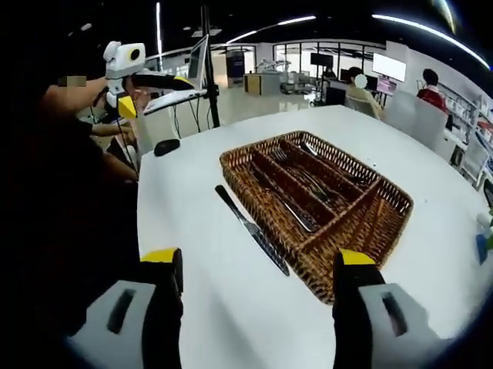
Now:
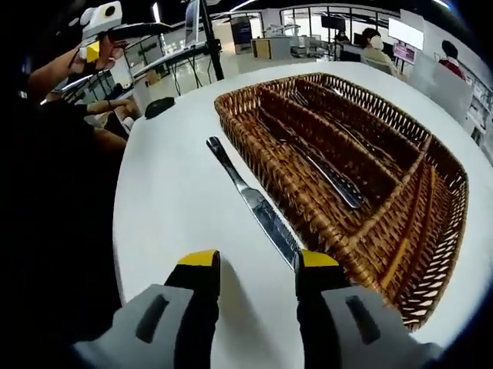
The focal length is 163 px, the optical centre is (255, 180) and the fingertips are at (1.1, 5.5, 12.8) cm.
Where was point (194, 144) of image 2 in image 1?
[202, 186]
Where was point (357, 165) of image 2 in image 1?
[312, 206]
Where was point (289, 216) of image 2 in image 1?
[269, 236]
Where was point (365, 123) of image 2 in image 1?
[326, 174]
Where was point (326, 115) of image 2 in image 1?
[298, 168]
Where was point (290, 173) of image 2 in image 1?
[271, 211]
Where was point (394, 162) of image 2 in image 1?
[346, 201]
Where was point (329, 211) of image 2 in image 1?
[294, 233]
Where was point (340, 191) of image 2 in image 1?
[302, 221]
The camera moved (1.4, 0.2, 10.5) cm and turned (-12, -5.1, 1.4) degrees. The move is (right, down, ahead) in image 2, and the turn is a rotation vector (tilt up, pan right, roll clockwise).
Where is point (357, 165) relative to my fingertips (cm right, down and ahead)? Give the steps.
Same point in image 1: (312, 206)
Lens distortion: too large to triangulate
Depth ≈ 13.8 cm
Right of the camera ≈ 10.1 cm
Down from the camera ≈ -1.5 cm
From the fingertips = (right, down, depth) − fingertips = (10.1, -1.5, 13.8) − (1.1, 5.5, 12.8) = (9.0, -7.0, 1.0) cm
If I closed now, would that point be between the fingertips? no
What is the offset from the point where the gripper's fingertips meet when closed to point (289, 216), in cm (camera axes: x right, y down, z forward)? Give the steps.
Same point in image 1: (269, 236)
Lens distortion: too large to triangulate
Depth ≈ 13.6 cm
Right of the camera = (x − centre x) × depth ÷ focal length = (289 − 255) × 13.6 ÷ 163 = 2.8 cm
Down from the camera = (y − centre y) × depth ÷ focal length = (216 − 180) × 13.6 ÷ 163 = 3.0 cm
From the fingertips = (right, down, depth) − fingertips = (2.8, 3.0, 13.6) − (1.1, 5.5, 12.8) = (1.7, -2.5, 0.8) cm
If I closed now, would that point be between the fingertips? no
